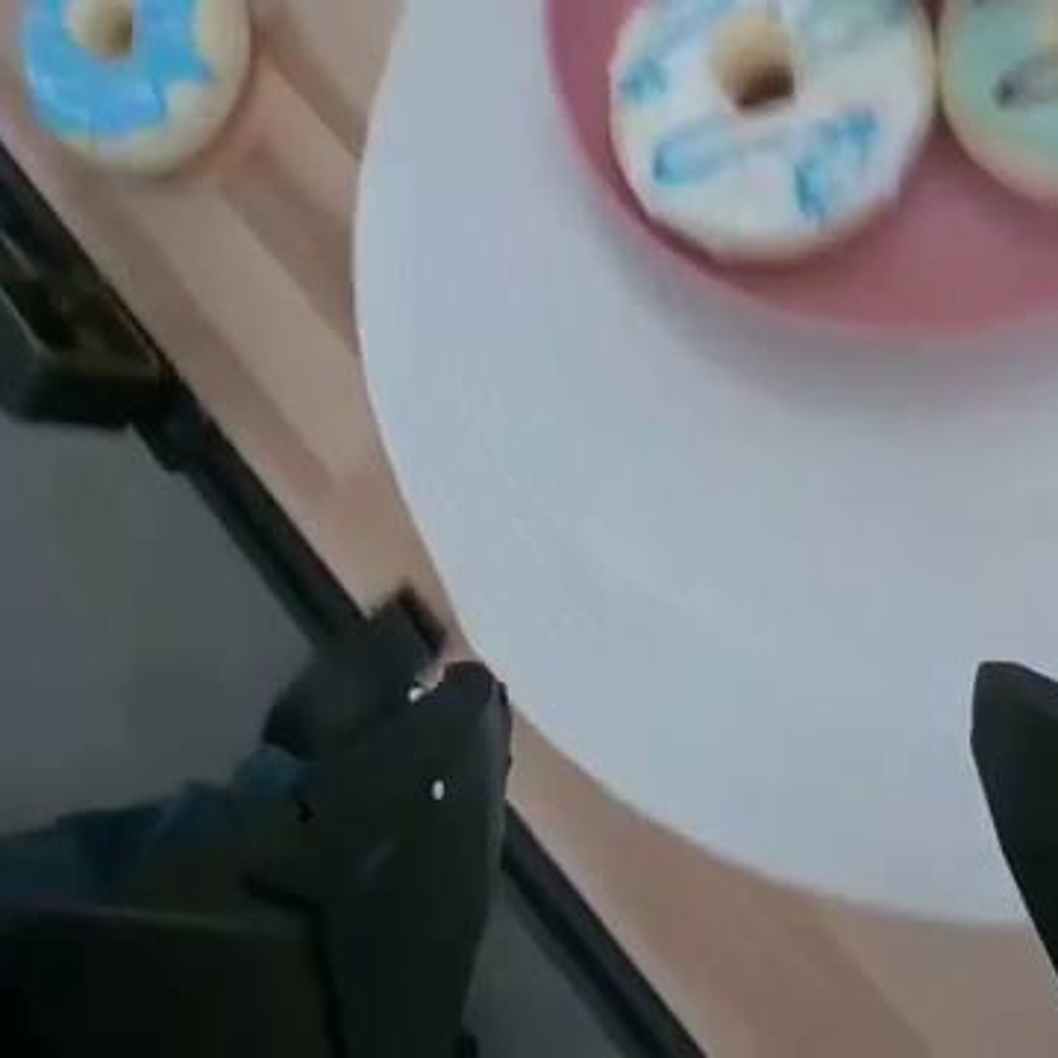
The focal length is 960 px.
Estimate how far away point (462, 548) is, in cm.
29.7
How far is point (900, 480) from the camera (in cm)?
25.8
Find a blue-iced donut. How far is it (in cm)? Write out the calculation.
Pixel: (136, 63)
Opposite edges: (30, 86), (239, 86)
Apparent size = 239 − 30 = 209 px
True size ≈ 6.9 cm
Distance = focal length × true size / apparent size = 960 × 6.9 / 209 = 31.7 cm
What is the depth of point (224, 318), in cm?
32.8
